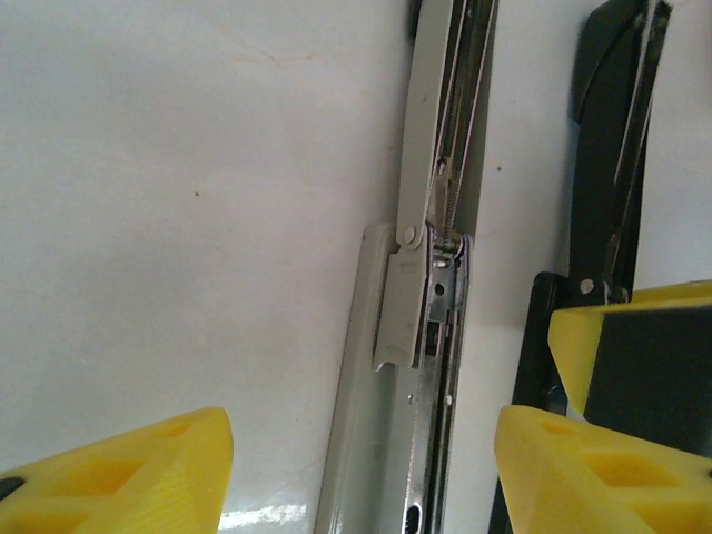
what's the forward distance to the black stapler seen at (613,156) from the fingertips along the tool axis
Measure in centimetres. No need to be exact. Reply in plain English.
Along where the gripper points, the separation between its tips and the black stapler seen at (613,156) is 12 cm.
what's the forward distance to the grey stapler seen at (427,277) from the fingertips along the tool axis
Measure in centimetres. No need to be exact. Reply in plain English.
Along where the gripper points, the separation between its tips and the grey stapler seen at (427,277) is 5 cm.
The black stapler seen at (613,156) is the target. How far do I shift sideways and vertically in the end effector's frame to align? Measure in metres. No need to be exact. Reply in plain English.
Aligning the claw with the black stapler seen at (613,156) in the gripper's own frame takes 0.11 m right and 0.03 m up.
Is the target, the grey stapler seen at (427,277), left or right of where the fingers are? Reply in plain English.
Relative to the gripper, the grey stapler seen at (427,277) is on the right.
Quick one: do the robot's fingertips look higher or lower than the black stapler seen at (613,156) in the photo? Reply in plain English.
In the photo, the robot's fingertips appear lower than the black stapler seen at (613,156).
